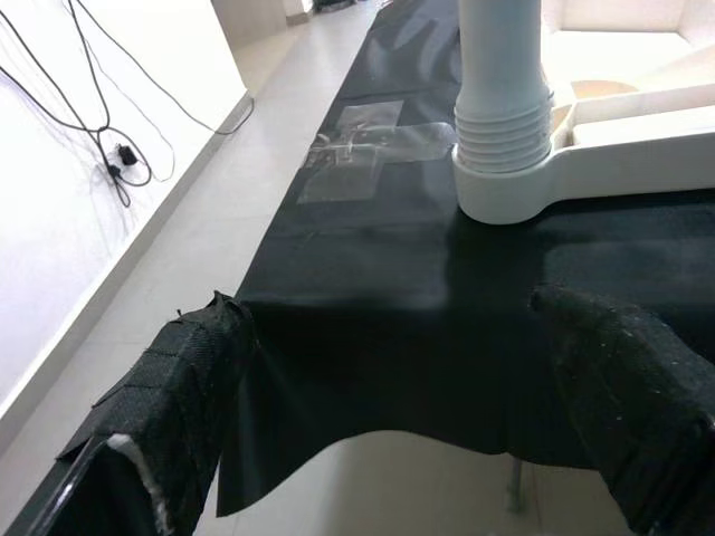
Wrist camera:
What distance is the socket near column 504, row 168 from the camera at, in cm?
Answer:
Depth: 21.7 centimeters.
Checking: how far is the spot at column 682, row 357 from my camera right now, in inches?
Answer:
About 2.6 inches from the camera.
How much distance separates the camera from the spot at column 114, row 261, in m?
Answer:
Maybe 1.515 meters.
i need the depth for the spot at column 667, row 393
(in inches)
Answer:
Roughly 2.5 inches.
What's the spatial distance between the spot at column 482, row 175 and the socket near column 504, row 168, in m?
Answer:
Estimated: 0.011 meters.
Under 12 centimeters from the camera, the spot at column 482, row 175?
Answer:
Nope.
